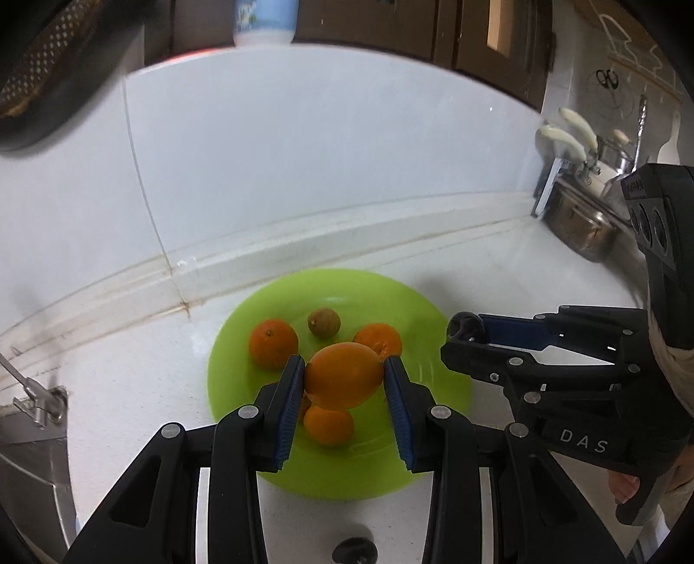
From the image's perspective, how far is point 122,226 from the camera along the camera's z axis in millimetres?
181

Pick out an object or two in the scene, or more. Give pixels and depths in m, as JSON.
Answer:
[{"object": "orange", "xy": [342, 375], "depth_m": 0.107}, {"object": "white glossy wall tiles", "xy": [303, 165], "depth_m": 0.239}, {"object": "white backsplash ledge", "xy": [347, 234], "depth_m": 0.309}]

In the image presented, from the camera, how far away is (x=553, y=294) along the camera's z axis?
31.5cm

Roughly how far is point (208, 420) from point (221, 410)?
26 mm

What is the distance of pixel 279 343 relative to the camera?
200 millimetres

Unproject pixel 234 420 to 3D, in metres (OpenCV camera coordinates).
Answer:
(-0.033, 0.038, 0.069)

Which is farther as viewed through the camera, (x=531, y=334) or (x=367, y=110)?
(x=367, y=110)

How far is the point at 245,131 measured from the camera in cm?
18.9

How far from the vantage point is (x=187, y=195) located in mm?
201

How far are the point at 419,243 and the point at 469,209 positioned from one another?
0.387 ft

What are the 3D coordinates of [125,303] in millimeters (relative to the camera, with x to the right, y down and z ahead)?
(-236, 10, 217)

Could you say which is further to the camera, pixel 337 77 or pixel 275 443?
pixel 337 77

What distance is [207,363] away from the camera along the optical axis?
0.709 feet

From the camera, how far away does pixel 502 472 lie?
0.175 feet

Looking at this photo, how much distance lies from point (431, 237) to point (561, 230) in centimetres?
36.4

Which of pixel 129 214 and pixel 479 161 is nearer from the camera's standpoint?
pixel 129 214

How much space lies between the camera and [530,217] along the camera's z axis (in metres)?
0.504

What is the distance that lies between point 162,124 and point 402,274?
30.1cm
